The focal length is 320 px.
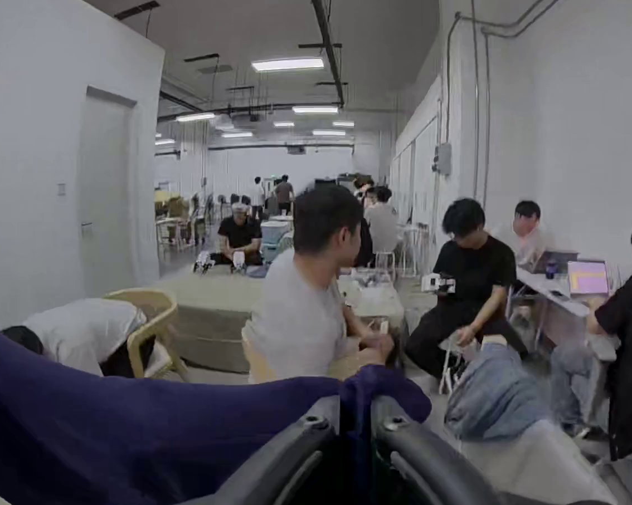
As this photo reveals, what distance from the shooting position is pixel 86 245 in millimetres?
2659

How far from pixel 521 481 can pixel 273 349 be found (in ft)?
2.333

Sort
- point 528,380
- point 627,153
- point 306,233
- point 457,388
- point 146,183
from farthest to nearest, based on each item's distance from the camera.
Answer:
1. point 146,183
2. point 627,153
3. point 306,233
4. point 457,388
5. point 528,380

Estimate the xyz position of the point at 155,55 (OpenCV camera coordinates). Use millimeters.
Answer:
(-2087, -2446, 3195)

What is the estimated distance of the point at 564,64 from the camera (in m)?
1.712

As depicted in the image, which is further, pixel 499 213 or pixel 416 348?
pixel 499 213

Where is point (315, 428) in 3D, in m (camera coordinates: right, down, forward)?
(-0.001, 0.051, 0.082)

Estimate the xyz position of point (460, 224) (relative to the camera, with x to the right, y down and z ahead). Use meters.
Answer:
(0.778, -0.160, 1.596)

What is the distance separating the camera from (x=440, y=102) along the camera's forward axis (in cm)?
354.3

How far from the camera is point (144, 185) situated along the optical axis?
3.585 m

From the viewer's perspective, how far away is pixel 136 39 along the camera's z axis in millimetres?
2756

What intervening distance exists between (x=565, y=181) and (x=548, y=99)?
31.73 inches

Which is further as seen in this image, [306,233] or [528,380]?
[306,233]

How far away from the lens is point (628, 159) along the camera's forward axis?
1188mm

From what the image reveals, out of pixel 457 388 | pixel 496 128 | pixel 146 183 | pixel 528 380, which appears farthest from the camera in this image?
pixel 146 183

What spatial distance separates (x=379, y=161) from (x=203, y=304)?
529.1cm

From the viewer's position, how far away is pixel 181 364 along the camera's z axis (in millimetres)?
1559

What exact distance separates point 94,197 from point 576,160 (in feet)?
14.045

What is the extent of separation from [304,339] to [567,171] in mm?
2348

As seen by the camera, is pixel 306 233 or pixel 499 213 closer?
pixel 306 233

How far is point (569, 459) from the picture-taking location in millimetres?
310

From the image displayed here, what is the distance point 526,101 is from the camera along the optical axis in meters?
2.408

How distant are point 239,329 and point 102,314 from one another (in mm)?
910
